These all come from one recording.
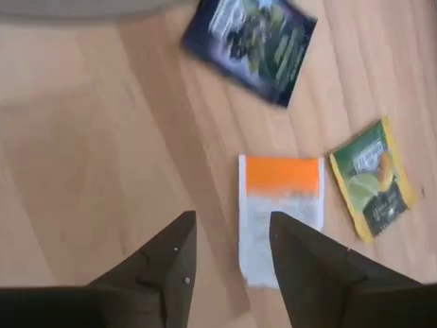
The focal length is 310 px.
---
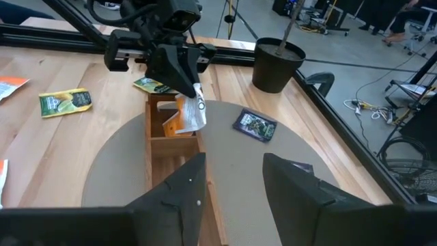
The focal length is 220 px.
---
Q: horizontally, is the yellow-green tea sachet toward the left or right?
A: left
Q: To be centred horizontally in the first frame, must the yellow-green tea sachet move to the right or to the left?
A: left
